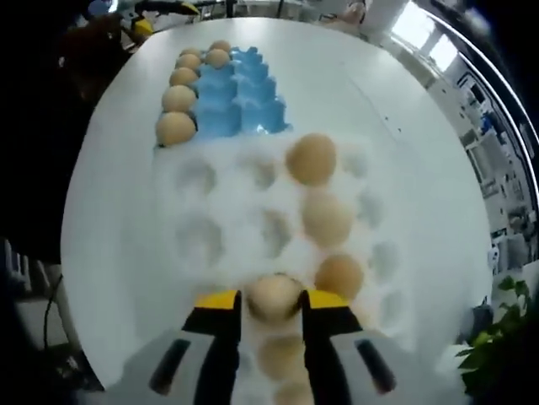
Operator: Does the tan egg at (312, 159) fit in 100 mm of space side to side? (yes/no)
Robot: Yes
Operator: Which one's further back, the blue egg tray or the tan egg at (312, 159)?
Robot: blue egg tray
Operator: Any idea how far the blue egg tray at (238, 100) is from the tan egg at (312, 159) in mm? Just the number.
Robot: 107
